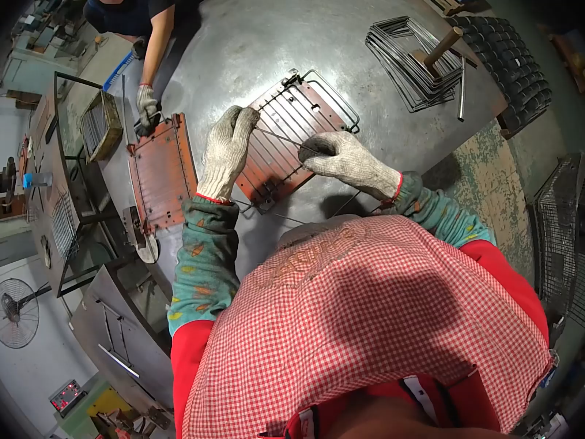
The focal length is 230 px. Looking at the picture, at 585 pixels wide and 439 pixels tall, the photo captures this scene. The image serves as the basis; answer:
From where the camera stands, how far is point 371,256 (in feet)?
0.666

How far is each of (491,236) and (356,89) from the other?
466 mm

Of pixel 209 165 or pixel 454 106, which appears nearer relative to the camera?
pixel 209 165

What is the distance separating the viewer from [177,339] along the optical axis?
0.235 metres

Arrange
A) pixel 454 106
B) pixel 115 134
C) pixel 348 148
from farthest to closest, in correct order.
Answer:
pixel 115 134 → pixel 454 106 → pixel 348 148

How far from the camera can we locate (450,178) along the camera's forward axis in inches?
44.15

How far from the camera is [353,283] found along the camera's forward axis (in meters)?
0.187

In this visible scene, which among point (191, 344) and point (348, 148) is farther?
point (348, 148)

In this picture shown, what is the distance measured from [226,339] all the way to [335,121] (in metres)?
0.503

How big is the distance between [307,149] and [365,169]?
92 mm

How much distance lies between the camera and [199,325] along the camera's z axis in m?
0.249

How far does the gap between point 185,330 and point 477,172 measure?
5.369 feet

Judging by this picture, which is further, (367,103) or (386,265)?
(367,103)

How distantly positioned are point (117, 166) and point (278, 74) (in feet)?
2.067

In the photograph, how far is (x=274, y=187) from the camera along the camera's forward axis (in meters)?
0.547

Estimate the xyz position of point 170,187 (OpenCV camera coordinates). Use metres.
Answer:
(-0.351, -0.094, 0.576)

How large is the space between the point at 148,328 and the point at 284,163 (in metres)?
0.648

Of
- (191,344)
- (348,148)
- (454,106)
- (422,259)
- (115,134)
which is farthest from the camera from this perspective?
(115,134)

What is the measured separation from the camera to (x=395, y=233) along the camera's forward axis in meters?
0.235

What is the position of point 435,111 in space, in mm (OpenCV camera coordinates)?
(398, -302, 480)

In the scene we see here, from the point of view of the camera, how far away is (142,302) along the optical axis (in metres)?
1.525

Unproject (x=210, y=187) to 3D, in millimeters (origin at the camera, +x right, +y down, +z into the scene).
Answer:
(-115, -44, 300)

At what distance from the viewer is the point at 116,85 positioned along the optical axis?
61.0 cm
